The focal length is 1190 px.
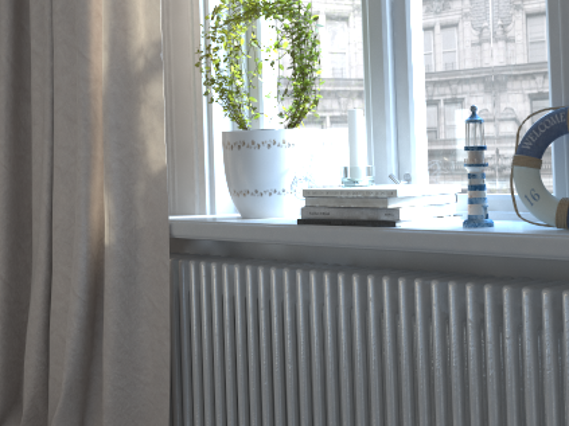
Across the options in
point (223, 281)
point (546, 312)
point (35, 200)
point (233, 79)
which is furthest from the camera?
point (35, 200)

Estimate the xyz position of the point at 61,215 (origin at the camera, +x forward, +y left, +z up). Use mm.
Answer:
(3094, 580, -6)

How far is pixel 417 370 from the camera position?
237 cm

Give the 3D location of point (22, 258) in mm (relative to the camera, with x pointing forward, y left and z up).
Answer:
(3292, 723, -125)

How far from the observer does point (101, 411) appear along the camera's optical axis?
3066 millimetres

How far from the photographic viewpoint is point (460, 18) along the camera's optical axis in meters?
2.57

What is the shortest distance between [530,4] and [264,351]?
96 cm

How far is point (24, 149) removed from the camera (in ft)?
10.8

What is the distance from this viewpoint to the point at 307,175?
9.05 feet

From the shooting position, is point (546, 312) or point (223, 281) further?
point (223, 281)

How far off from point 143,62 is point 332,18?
18.7 inches

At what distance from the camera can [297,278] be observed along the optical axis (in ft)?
8.59

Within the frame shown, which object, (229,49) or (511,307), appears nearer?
(511,307)

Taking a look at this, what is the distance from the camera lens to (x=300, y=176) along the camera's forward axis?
2.69 m

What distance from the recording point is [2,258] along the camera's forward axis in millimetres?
3240

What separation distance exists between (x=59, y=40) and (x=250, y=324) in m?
0.93

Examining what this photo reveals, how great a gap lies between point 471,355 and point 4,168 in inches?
60.2

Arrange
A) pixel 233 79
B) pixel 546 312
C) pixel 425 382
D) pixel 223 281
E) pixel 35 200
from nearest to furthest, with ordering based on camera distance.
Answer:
1. pixel 546 312
2. pixel 425 382
3. pixel 223 281
4. pixel 233 79
5. pixel 35 200

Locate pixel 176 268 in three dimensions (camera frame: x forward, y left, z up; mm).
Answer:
(2975, 267, -136)

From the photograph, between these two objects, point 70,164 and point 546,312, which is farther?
point 70,164

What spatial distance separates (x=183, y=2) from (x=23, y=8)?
1.70ft

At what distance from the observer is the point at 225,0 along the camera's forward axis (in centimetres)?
288

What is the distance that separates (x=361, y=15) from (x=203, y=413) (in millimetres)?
1049
